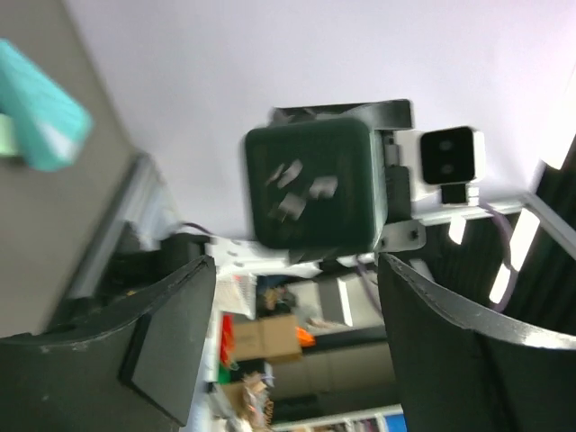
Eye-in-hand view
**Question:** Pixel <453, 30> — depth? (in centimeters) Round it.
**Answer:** It's 65 centimeters away.

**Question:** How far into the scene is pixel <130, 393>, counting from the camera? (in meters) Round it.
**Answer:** Its depth is about 0.08 meters.

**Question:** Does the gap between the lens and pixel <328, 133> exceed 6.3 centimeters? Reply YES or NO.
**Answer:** YES

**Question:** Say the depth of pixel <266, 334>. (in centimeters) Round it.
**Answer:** Looks like 480 centimeters.

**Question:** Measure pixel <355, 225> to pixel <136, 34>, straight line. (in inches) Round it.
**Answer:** It comes to 26 inches.

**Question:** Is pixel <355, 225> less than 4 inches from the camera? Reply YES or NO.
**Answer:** NO

